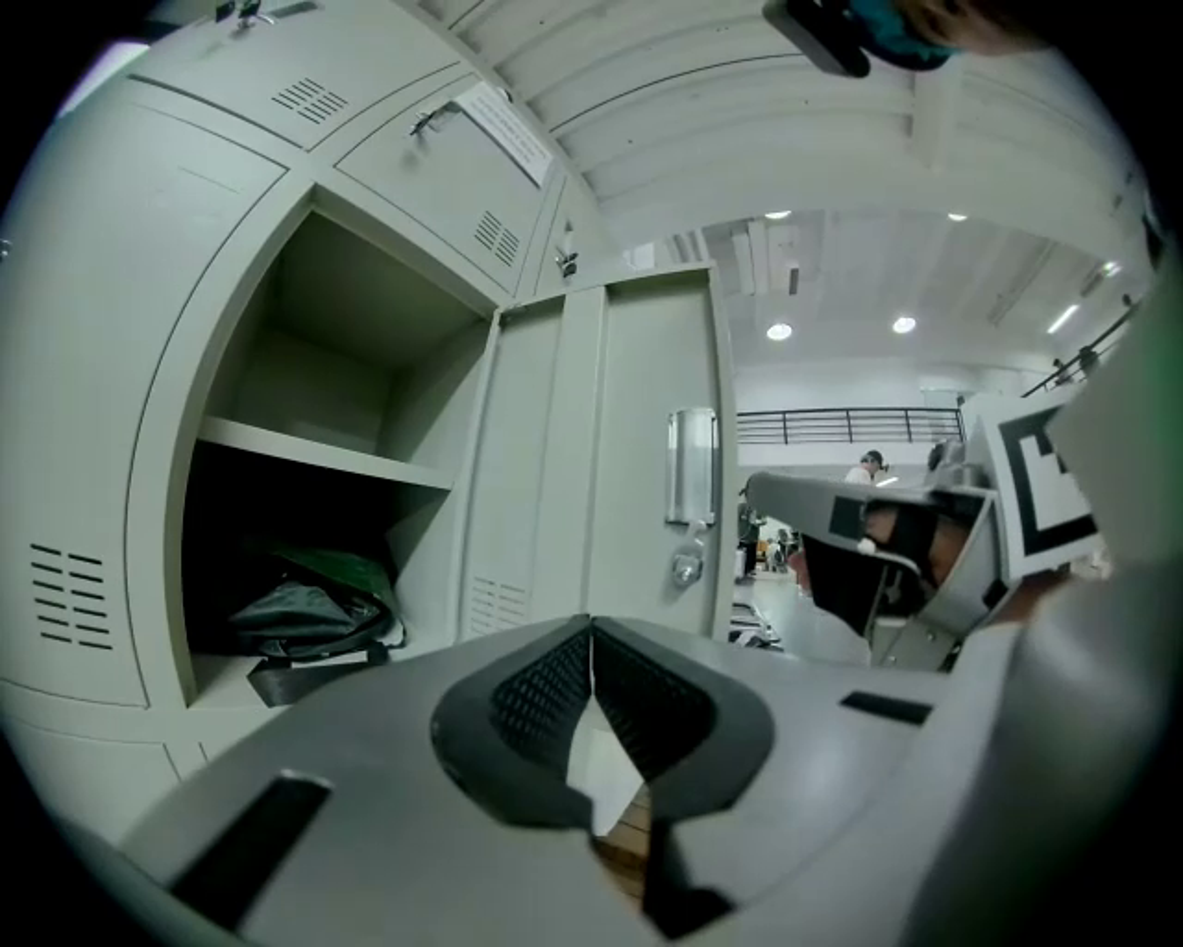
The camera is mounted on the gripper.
What's the camera's distance to the handle at [692, 472] in centimetres? Leave out the unit.
20.2
What's the camera's distance to the tall grey door at [646, 461] in centimetres? Leave out the unit.
22.1
the handle at [692, 472] broader than 1.6 cm
Answer yes or no.
yes
